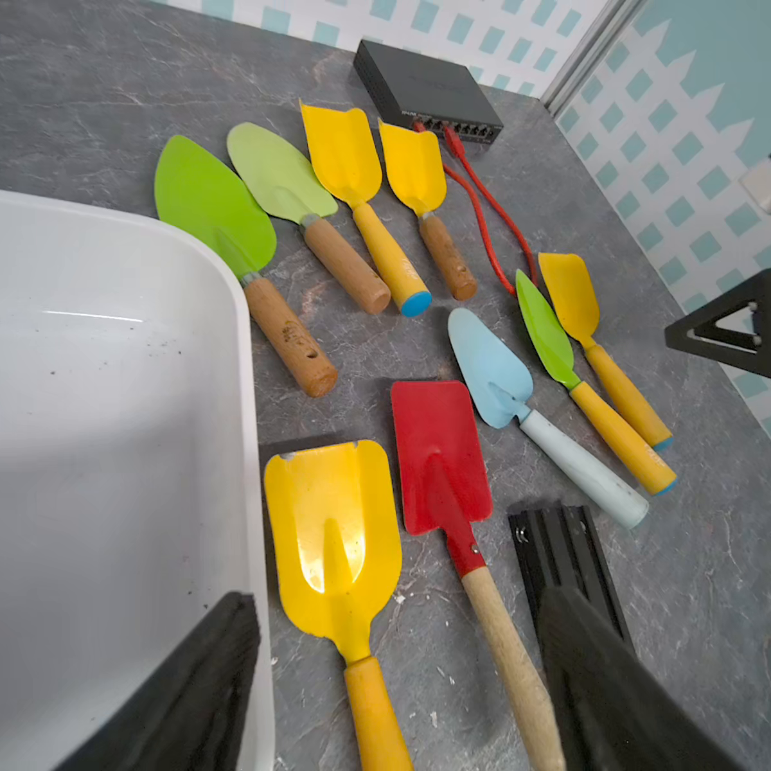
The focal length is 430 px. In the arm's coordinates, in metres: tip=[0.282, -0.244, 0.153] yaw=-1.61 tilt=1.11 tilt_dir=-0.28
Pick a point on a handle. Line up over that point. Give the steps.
Handle: pixel (307, 362)
Where the gripper would land: (266, 649)
Offset right in the picture ≈ -0.005 m (measured parallel to the ground, though from here the point appears right of the landing spot)
Offset up in the picture ≈ 0.128 m
Picture right, in the arm's axes = (cos(yaw), sin(yaw)) = (cos(-1.61), sin(-1.61)) = (-0.039, -0.999)
Picture up, in the arm's axes = (-sin(yaw), cos(yaw)) = (0.999, -0.039)
Move = offset right * picture right + offset up * picture up = -0.005 * (-0.039, -0.999) + 0.128 * (0.999, -0.039) = (0.128, 0.000) m
Target = tip + move = (0.282, -0.244) + (0.128, 0.000) = (0.410, -0.244) m
Length of the move = sqrt(0.128^2 + 0.000^2) = 0.128 m
Lined up to begin with (within 0.02 m)? 0.128 >= 0.02, so no
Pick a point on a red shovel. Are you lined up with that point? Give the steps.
Red shovel: pixel (444, 483)
Where the gripper would land: (266, 649)
Offset right in the picture ≈ 0.099 m
Offset up in the picture ≈ 0.087 m
Picture right, in the arm's axes = (cos(yaw), sin(yaw)) = (cos(-1.61), sin(-1.61)) = (-0.039, -0.999)
Picture up, in the arm's axes = (-sin(yaw), cos(yaw)) = (0.999, -0.039)
Move = offset right * picture right + offset up * picture up = 0.099 * (-0.039, -0.999) + 0.087 * (0.999, -0.039) = (0.083, -0.102) m
Target = tip + move = (0.282, -0.244) + (0.083, -0.102) = (0.365, -0.346) m
Length of the move = sqrt(0.083^2 + (-0.102)^2) = 0.132 m
Lined up (within 0.02 m)? 0.132 >= 0.02, so no
